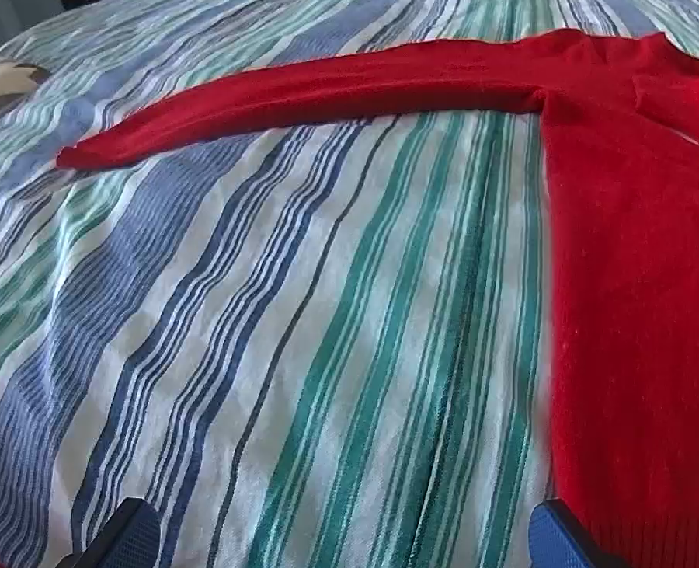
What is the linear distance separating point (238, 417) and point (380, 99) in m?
0.216

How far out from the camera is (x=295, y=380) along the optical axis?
16.4 cm

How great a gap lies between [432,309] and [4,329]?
0.210 metres

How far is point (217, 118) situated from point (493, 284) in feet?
0.678

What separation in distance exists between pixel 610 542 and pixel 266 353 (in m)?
0.134

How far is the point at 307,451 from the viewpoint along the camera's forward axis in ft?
0.480

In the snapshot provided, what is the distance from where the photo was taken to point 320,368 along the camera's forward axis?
16.6 cm

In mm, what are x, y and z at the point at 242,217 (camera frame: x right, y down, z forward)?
(-51, -33, 227)

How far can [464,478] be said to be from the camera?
13.6 cm

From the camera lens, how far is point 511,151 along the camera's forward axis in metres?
0.254

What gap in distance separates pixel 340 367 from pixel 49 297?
161mm

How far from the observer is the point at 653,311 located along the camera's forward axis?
0.165 m

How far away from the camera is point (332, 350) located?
171 millimetres

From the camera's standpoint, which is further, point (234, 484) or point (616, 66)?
point (616, 66)

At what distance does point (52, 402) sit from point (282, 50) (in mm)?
339

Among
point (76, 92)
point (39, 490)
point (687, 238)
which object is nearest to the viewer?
point (39, 490)

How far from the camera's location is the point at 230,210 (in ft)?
0.759

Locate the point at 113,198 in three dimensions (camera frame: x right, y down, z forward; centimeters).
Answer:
(-13.9, -5.6, 25.9)

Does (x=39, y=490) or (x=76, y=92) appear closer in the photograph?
(x=39, y=490)

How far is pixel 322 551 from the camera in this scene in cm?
12.7

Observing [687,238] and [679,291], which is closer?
[679,291]

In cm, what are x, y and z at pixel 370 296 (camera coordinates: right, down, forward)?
(0.8, 0.5, 18.7)

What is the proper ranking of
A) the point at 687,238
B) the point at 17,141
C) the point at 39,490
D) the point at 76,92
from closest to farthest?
the point at 39,490 < the point at 687,238 < the point at 17,141 < the point at 76,92
